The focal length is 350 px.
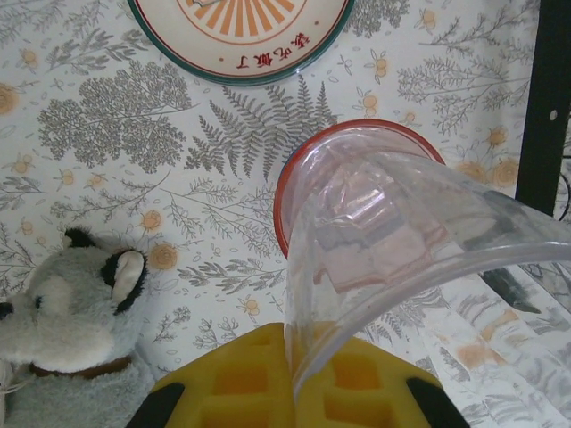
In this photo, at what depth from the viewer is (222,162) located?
346 mm

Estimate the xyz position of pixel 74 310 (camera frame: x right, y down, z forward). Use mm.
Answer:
(-171, 77, 276)

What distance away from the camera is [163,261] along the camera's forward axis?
0.360 m

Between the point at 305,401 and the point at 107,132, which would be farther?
the point at 107,132

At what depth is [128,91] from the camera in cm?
33.7

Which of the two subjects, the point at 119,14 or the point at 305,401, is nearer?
the point at 305,401

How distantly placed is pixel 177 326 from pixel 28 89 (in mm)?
279

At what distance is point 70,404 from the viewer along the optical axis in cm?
27.8

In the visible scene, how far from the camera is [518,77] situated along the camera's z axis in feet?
1.102

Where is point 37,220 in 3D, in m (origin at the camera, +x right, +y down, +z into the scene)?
(-0.259, 0.006, 0.354)

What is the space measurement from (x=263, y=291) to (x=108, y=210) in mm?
179

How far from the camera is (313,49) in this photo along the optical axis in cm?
29.7

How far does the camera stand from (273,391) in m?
0.063

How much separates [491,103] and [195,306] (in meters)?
0.363

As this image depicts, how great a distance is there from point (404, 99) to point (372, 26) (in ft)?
0.248

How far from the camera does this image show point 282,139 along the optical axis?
0.344 m

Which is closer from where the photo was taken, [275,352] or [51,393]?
[275,352]
